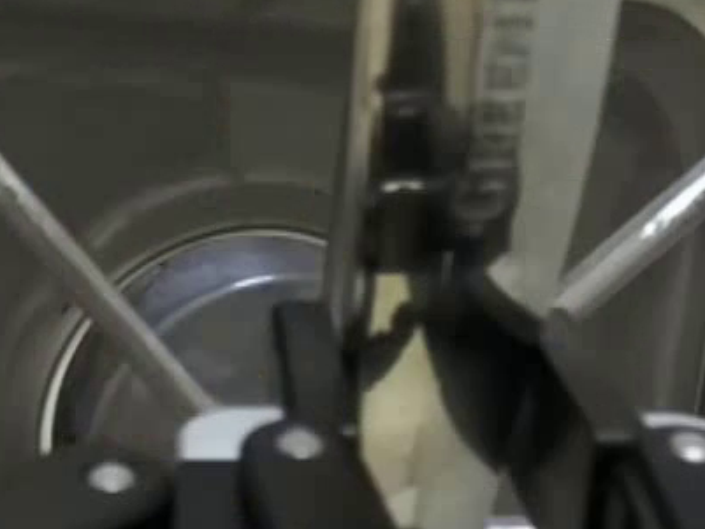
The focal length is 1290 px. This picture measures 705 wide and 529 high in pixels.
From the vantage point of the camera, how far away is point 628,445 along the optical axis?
138 mm

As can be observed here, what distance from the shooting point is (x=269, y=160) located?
0.258 meters

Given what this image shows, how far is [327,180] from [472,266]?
109mm

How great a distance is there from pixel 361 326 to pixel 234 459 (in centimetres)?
3.6

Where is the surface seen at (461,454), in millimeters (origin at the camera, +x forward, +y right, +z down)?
(168, 13, 24)

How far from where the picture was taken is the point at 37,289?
250 mm

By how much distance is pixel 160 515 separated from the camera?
0.120 meters

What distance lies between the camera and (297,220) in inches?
10.37

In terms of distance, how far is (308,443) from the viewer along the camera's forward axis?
12.9 centimetres

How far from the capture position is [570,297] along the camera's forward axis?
0.237 metres

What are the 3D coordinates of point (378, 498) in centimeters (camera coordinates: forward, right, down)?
(11.8, 0.2, 2.1)

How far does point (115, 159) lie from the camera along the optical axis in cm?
24.6

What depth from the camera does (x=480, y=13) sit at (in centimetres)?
14.5

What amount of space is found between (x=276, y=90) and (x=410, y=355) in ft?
0.346

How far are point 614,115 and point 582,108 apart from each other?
134 millimetres

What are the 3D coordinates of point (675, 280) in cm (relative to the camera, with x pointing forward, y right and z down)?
(29.6, 7.0, 0.3)

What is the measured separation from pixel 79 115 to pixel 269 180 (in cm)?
4.1
